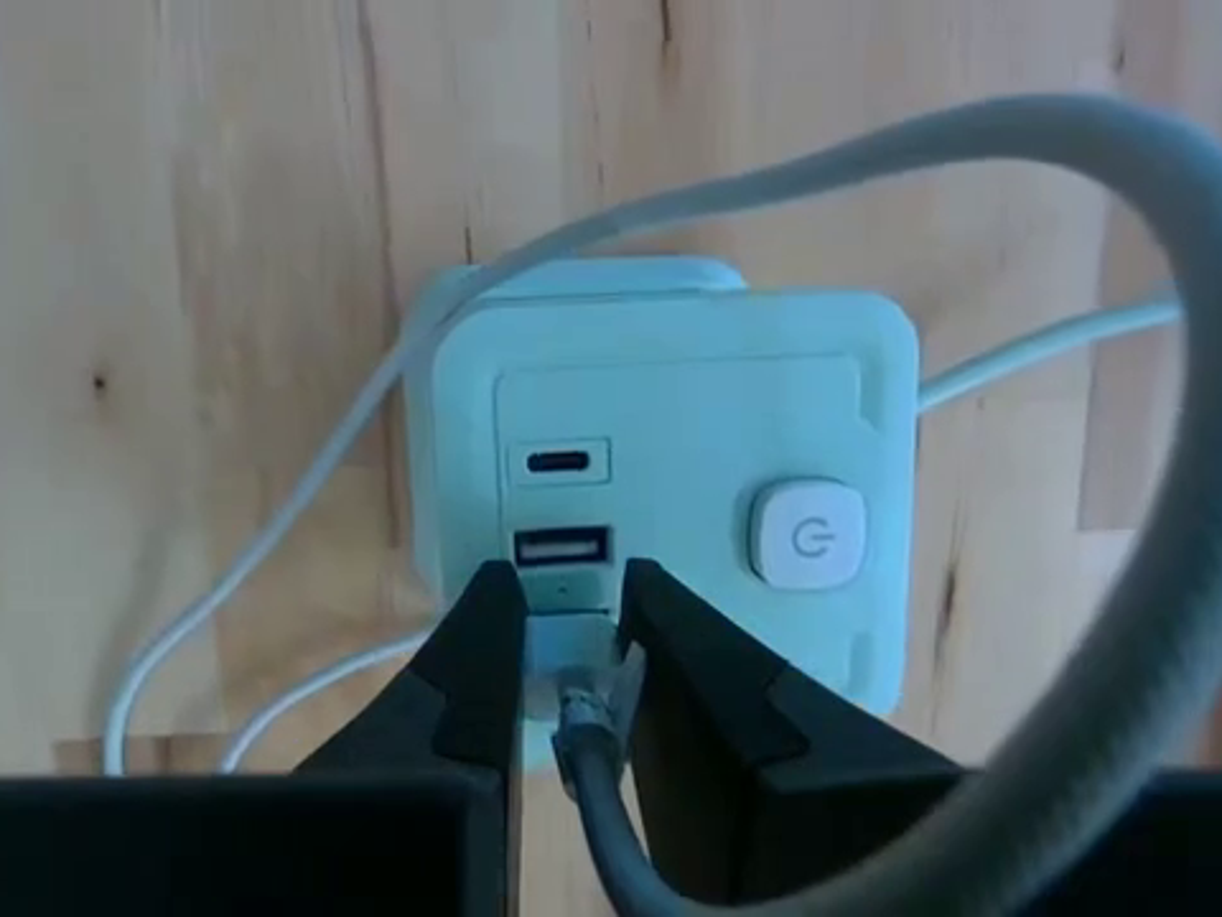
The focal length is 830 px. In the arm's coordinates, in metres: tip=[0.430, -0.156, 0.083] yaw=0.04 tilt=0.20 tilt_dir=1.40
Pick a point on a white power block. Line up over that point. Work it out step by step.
White power block: at (663, 416)
Spot straight below the gripper: (576, 600)
Gap right in the picture ~ 0.011 m
Gap up in the picture ~ 0.024 m
Picture right, in the arm's axes = (cos(yaw), sin(yaw)) = (cos(0.04), sin(0.04)) = (0.999, 0.040)
Picture up, in the arm's axes = (-sin(yaw), cos(yaw)) = (-0.040, 0.999)
Move = gap right * picture right + gap up * picture up = 0.011 * (0.999, 0.040) + 0.024 * (-0.040, 0.999) = (0.010, 0.024) m
Goal = tip + move = (0.430, -0.156) + (0.010, 0.024) = (0.440, -0.132) m
Length of the move = sqrt(0.010**2 + 0.024**2) = 0.026 m
Lined up already (within 0.02 m)? 0.026 >= 0.02, so no
